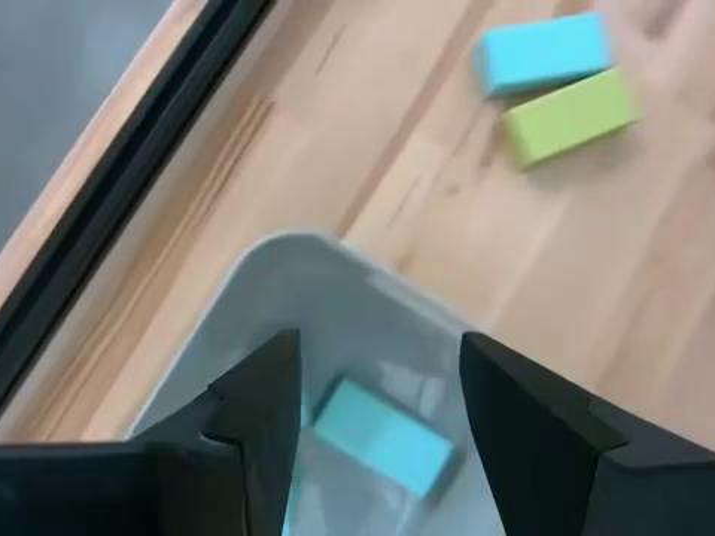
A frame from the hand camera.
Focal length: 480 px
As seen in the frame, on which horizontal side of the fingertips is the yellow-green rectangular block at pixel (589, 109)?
Right
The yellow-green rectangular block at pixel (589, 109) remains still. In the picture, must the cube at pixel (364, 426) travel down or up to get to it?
Up
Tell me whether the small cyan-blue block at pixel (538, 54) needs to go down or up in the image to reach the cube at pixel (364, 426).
Down
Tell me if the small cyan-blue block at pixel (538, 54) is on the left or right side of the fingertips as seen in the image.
Right
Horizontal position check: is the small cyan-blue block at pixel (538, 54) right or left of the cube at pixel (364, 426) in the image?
Right
